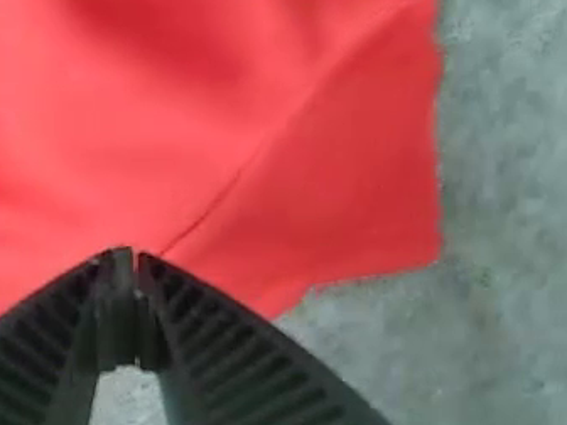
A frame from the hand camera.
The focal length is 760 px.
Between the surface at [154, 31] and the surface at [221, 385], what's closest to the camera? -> The surface at [221, 385]
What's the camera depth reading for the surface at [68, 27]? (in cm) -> Approximately 15.1 cm
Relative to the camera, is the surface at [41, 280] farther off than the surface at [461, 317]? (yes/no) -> No
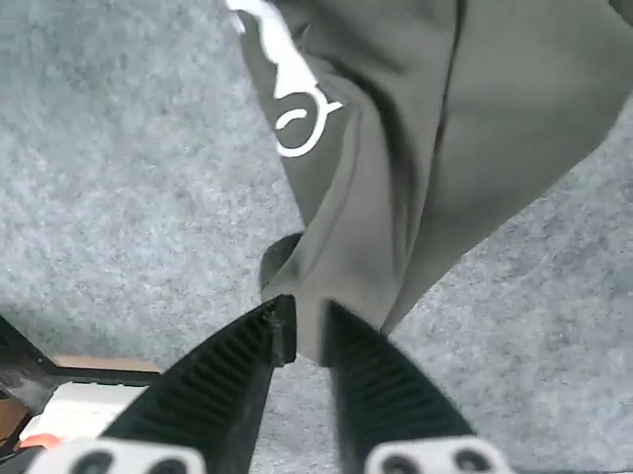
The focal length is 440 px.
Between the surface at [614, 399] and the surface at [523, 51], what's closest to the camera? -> The surface at [523, 51]
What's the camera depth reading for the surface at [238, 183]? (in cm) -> Approximately 19.4 cm
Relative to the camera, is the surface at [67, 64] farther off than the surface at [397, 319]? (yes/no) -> No
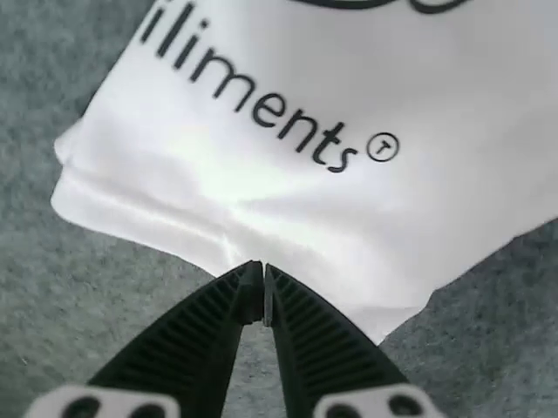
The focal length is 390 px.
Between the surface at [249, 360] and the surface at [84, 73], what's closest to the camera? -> The surface at [84, 73]
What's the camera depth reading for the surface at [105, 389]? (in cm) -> Approximately 7.6 cm
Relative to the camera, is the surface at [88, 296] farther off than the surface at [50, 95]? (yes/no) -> Yes
